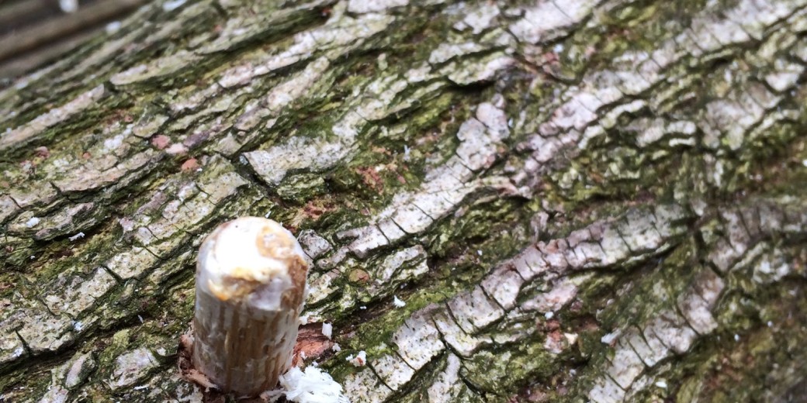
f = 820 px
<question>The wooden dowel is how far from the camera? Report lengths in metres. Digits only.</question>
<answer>0.058</answer>
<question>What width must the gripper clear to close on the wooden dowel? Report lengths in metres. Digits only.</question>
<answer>0.008</answer>
